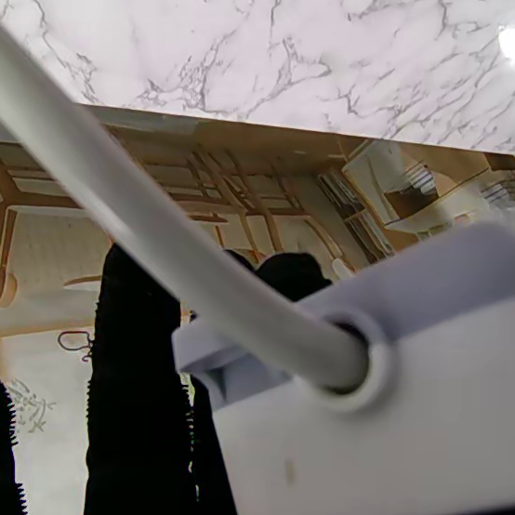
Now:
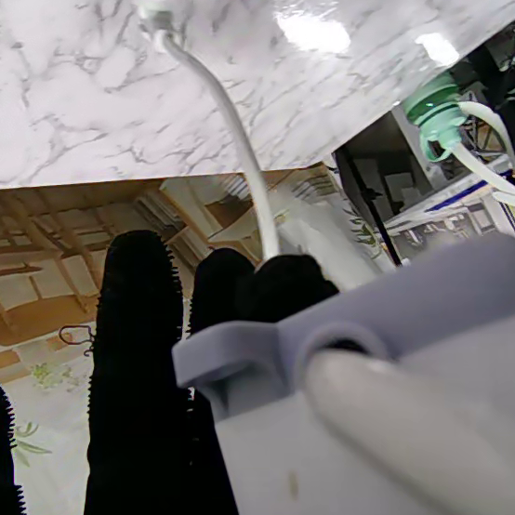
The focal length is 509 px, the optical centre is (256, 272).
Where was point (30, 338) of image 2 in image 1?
hidden
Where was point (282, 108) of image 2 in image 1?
[514, 70]
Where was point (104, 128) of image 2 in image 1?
[332, 64]
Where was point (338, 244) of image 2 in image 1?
out of view
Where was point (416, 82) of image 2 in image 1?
out of view
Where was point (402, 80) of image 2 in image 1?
out of view
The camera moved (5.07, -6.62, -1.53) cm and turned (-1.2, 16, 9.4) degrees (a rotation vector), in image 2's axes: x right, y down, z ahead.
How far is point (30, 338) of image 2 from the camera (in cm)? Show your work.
Match in image 1: hidden, so can't triangulate
Depth ≈ 70.7 cm
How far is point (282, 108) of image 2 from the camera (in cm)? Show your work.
Match in image 1: (514, 70)
Lens distortion: small
With the camera's turn undone = (514, 70) rotated by (1.2, -16, -9.4) degrees = (323, 50)
Shift in y = 50 - 108 = -58 px
Pixels from centre = 50 - 272 = -222 px
Depth = (focal length * move down - pixels from centre * move ahead) / shift = (509 * (-6.62) - (-222) * (-1.53)) / (-58) = (-3369.58 - 339.66) / (-58) = -3709.24 / (-58) = 64.0 cm
